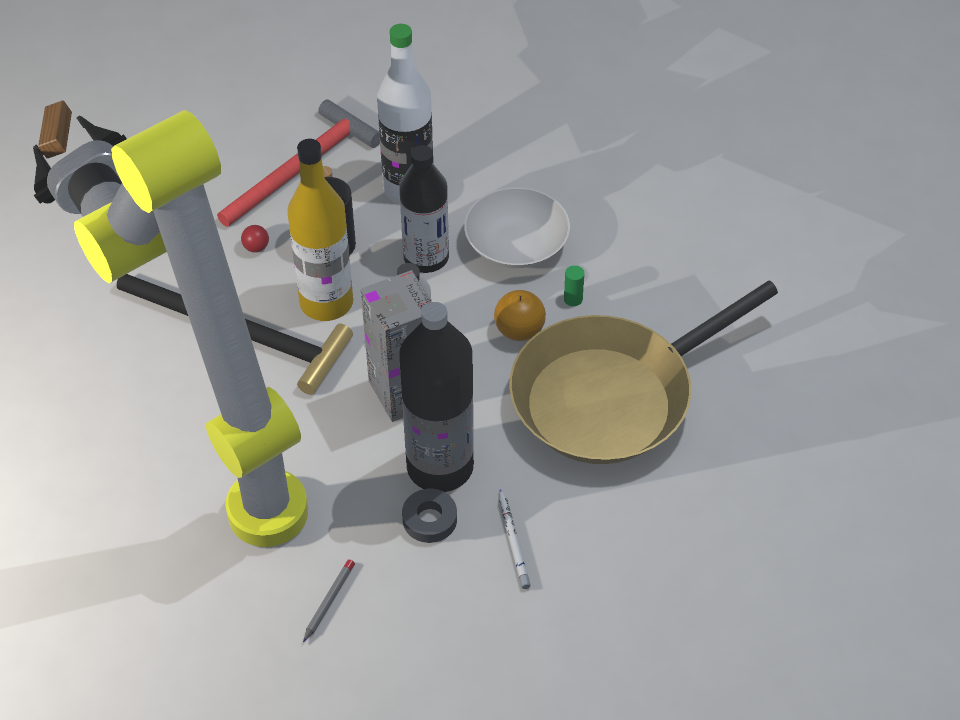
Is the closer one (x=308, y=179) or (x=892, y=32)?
(x=308, y=179)

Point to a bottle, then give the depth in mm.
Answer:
(319, 240), 2262 mm

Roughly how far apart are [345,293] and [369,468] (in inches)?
10.68

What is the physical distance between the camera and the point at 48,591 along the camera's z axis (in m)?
2.12

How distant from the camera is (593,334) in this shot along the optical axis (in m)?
2.35

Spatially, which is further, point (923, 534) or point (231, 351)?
point (923, 534)

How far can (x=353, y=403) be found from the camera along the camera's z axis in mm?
2303

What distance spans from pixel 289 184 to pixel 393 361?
48.6cm

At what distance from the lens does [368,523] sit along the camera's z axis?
2.19 metres

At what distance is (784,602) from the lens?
2.11 meters

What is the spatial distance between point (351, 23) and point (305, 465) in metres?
0.87

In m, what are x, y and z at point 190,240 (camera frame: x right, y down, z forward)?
(-0.308, -0.127, 1.826)

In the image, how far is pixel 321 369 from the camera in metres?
2.31

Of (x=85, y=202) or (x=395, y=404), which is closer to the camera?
(x=85, y=202)

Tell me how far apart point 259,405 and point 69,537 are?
360 mm

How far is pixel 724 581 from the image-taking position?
2130 millimetres

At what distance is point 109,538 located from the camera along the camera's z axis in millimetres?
2172

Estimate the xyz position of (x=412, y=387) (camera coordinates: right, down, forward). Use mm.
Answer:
(-81, 33, 2055)
